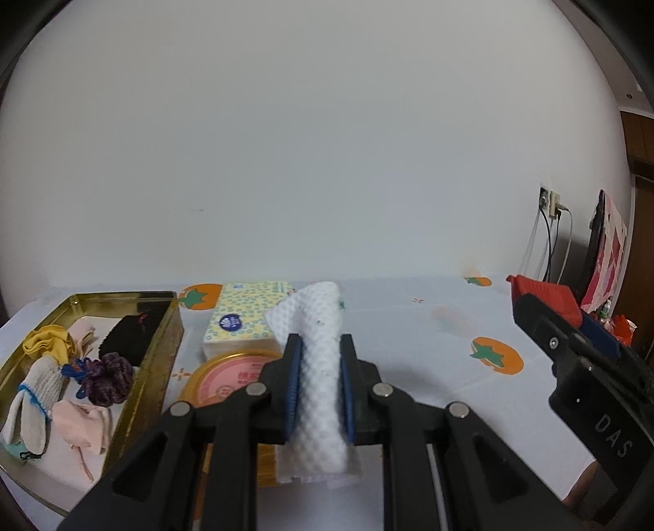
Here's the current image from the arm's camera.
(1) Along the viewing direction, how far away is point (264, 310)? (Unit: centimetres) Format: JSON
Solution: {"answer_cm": 24.6}
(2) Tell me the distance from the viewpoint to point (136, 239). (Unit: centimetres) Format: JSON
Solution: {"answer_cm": 36.8}
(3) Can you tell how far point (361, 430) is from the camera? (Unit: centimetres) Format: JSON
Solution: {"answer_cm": 6.4}
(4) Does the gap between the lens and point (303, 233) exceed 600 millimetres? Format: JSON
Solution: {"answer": false}
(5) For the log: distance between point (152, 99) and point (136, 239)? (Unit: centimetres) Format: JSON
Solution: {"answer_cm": 26.1}
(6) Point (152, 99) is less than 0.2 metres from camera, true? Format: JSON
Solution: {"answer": false}
